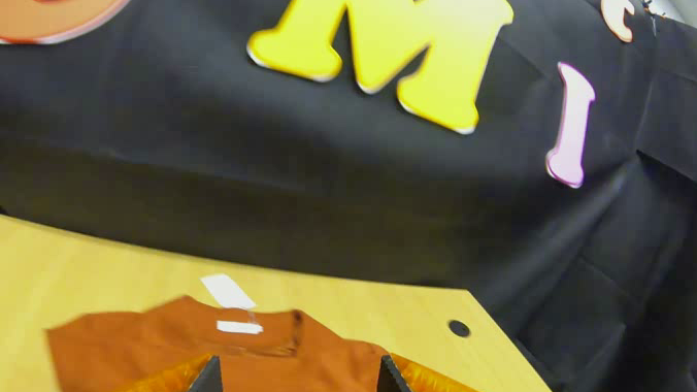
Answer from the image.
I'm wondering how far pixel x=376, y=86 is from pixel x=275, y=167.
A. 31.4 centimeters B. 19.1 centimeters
B
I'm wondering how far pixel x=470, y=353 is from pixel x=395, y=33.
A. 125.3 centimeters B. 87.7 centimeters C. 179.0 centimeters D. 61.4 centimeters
D
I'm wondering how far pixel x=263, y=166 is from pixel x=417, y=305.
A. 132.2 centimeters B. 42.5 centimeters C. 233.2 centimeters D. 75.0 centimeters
B
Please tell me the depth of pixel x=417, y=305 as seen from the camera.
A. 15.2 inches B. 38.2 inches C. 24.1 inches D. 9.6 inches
C
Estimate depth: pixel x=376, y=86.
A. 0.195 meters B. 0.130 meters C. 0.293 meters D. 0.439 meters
D
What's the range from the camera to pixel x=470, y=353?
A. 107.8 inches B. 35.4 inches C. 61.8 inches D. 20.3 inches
D
